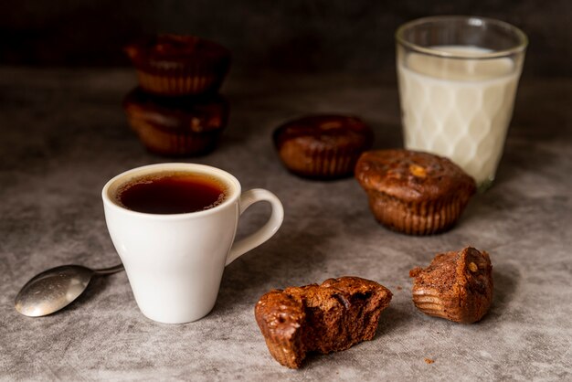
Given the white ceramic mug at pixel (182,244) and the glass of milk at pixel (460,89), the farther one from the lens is the glass of milk.
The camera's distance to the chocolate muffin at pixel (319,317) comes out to 22 in.
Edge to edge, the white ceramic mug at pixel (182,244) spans 3 in.
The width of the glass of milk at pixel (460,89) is 3 in.
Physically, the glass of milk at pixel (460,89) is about 4 in in length.
